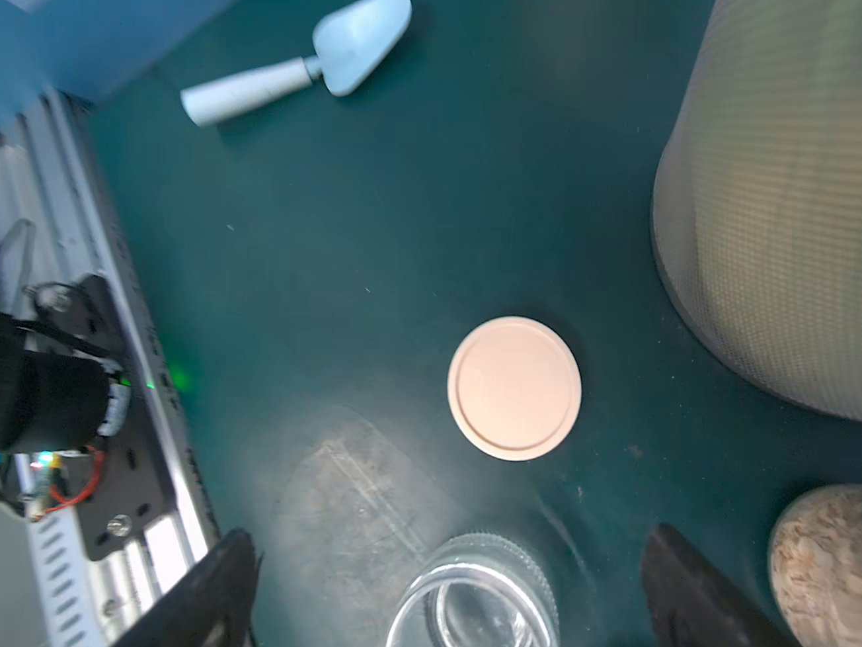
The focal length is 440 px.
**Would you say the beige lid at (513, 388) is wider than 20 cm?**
no

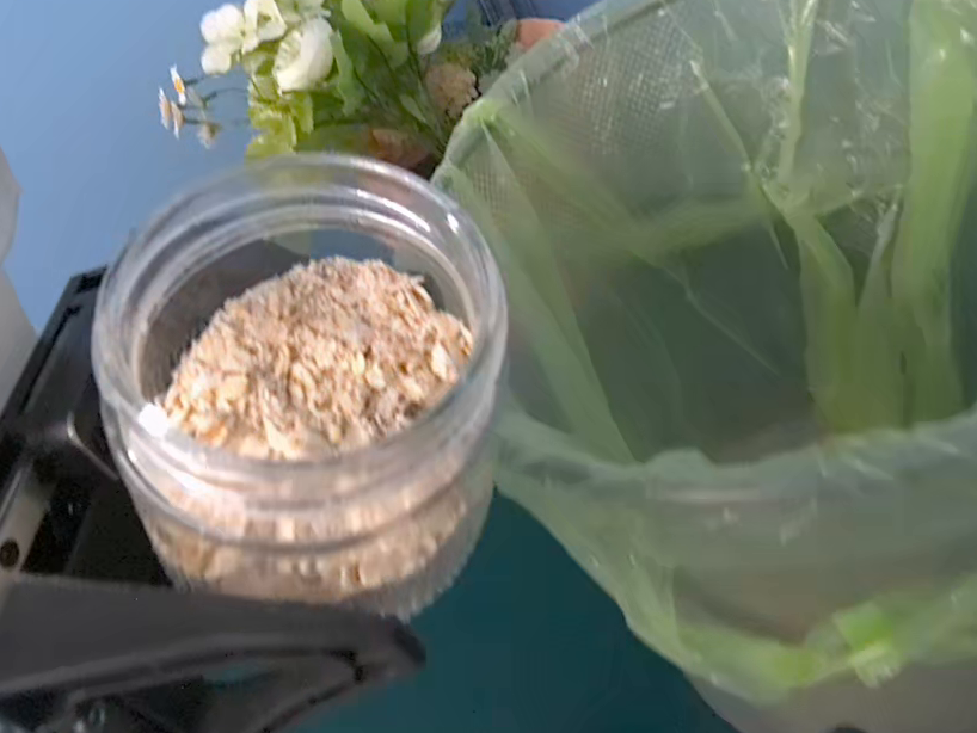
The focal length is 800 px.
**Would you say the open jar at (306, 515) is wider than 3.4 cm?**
yes

